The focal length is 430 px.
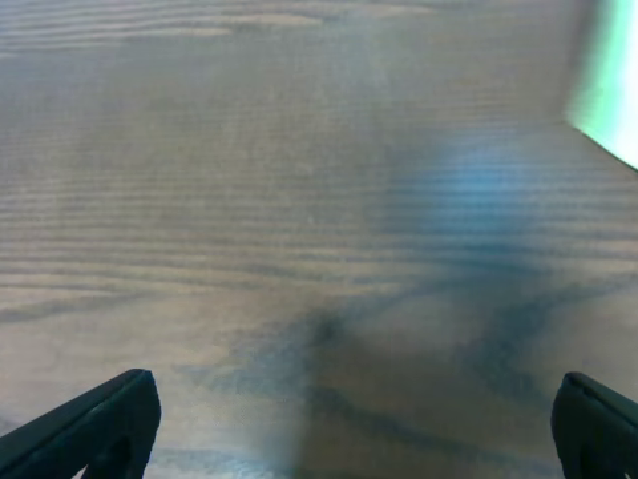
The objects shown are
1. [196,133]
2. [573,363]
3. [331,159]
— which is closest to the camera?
[573,363]

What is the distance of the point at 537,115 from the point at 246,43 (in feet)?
0.601

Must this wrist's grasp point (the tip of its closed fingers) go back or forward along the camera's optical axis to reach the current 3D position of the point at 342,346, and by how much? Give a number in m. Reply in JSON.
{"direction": "forward", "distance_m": 0.092}

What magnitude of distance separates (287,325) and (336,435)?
0.051 meters

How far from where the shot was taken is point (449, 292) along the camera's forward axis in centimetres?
18.8

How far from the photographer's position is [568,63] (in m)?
0.230

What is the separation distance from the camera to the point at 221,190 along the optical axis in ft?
0.766

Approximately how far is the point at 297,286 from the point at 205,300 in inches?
1.74

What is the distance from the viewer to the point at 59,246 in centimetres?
23.6

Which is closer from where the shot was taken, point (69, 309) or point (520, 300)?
point (520, 300)

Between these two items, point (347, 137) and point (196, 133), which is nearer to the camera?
point (347, 137)

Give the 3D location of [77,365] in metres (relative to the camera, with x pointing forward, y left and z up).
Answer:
(0.206, 0.111, -0.058)

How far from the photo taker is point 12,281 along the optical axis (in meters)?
0.232

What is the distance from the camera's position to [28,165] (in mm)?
266

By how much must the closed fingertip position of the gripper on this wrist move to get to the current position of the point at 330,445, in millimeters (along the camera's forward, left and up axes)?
(76, 1, -48)

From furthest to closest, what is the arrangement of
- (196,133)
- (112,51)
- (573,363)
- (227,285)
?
(112,51) > (196,133) > (227,285) > (573,363)

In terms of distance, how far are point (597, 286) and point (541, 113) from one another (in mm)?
97

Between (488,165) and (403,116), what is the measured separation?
0.177 feet

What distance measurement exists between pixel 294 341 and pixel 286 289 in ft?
0.081

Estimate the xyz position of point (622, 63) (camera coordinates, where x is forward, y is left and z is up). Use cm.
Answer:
(22.4, -16.7, 9.7)

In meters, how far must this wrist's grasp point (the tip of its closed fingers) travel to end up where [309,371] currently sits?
0.093

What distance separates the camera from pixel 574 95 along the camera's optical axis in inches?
8.68

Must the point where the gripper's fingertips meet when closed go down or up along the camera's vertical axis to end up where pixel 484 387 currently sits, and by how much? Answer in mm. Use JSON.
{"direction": "down", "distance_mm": 26}

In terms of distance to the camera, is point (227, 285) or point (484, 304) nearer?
point (484, 304)

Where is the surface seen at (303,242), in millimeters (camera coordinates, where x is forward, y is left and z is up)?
(212, 7, -2)

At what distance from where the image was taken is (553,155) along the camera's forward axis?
0.208 metres

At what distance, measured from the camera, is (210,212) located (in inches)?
9.01
